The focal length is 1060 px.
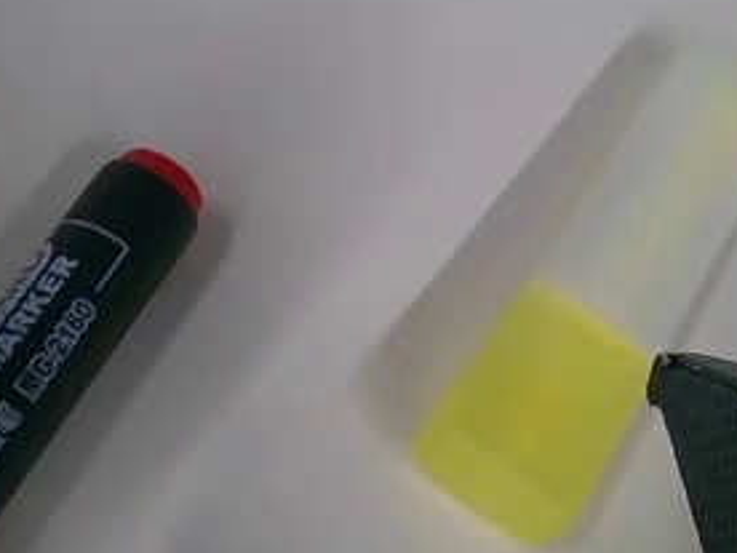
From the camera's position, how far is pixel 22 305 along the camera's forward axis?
5.67 inches

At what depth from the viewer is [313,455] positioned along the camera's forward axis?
16.6cm

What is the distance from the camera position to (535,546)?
0.17m

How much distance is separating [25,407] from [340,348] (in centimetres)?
5.7

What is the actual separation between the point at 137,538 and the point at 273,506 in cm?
2.1

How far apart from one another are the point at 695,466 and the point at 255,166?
0.11 meters

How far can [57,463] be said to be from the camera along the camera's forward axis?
0.15m

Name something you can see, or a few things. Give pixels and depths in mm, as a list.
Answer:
- red marker (20, 370): 139 mm
- highlighter (578, 343): 188 mm

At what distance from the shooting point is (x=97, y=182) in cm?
16.0

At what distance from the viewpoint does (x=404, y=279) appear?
0.612ft

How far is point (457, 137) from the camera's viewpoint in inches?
8.09

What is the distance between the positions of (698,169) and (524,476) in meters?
0.08

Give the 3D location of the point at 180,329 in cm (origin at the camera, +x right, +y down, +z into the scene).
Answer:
(-3.1, 0.9, 17.0)

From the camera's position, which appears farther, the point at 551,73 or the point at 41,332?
the point at 551,73

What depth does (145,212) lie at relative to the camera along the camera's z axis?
0.16 meters

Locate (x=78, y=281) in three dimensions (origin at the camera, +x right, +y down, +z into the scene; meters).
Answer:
(-0.042, 0.001, 0.147)
